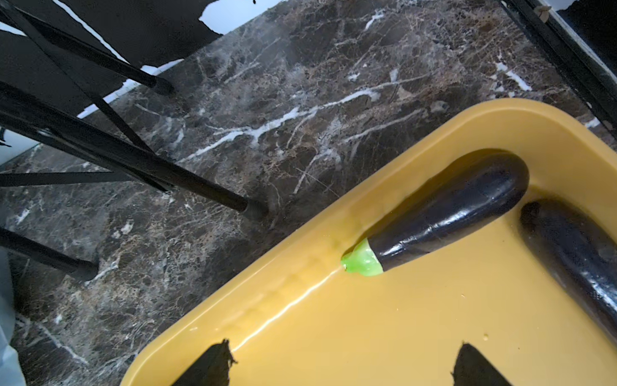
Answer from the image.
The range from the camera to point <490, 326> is 7.9 inches.
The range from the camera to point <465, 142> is 7.5 inches.
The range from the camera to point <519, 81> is 9.7 inches.
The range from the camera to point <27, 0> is 12.1 inches.
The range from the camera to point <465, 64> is 10.5 inches.
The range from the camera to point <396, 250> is 8.3 inches.
